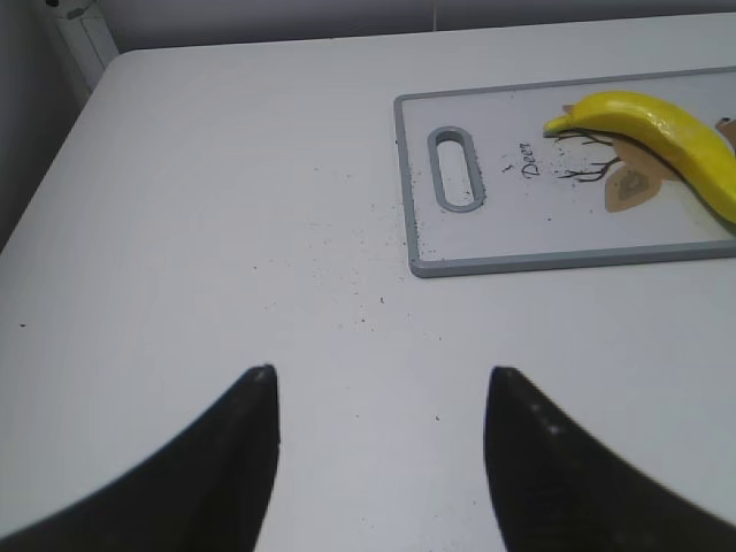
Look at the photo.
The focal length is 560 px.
For this image, determine the depth of pixel (324, 244). Answer: 44.8 cm
distance pixel (281, 458) and pixel (665, 460) Answer: 22.2 cm
Pick the nearer of pixel (29, 500) and pixel (465, 129). Answer: pixel (29, 500)
Say which is more distant from the camera: pixel (151, 178) or pixel (665, 460). Answer: pixel (151, 178)
